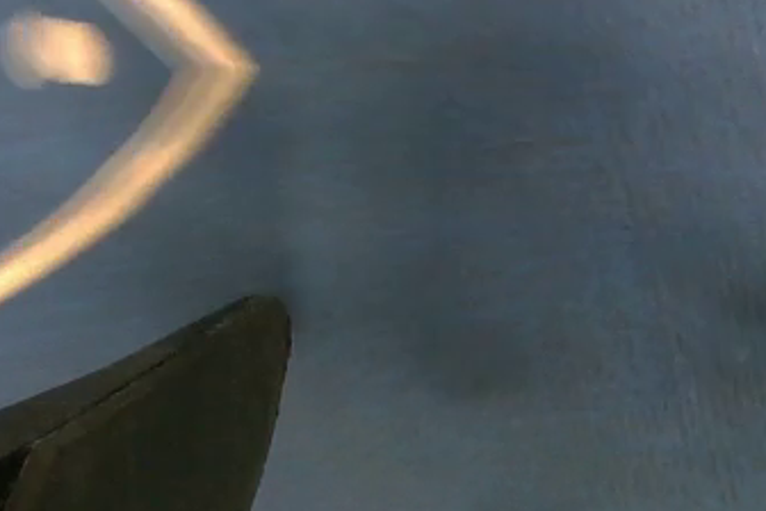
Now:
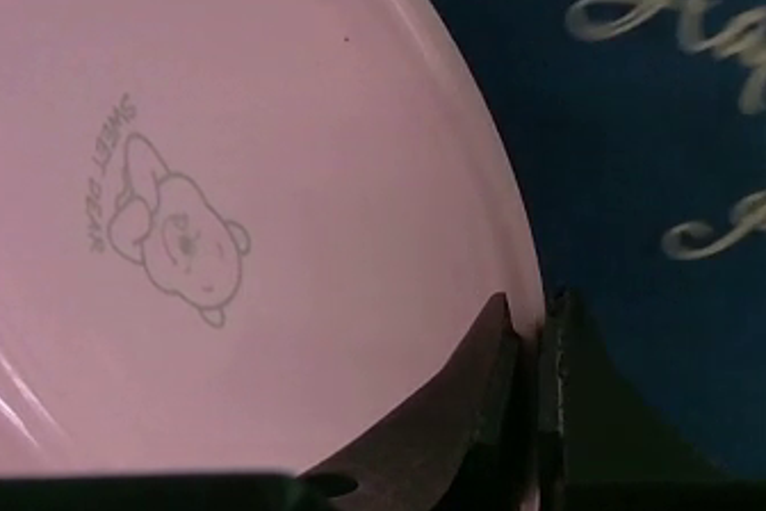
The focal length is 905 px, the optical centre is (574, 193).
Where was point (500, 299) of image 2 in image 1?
on the gripper
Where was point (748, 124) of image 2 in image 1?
out of view
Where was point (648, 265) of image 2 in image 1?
out of view
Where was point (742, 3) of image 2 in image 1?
out of view
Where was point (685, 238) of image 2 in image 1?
out of view
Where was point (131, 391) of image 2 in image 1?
out of view
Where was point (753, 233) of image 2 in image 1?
out of view
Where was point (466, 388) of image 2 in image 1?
on the gripper
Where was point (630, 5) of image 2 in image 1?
out of view
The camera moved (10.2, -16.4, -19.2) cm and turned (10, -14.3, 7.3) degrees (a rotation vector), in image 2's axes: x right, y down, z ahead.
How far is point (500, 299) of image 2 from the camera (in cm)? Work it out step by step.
Same point in image 1: it moves with the camera, so can't triangulate
Depth ≈ 13.6 cm
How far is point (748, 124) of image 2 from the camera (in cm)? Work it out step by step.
Same point in image 1: out of view, so can't triangulate
Depth ≈ 25.8 cm
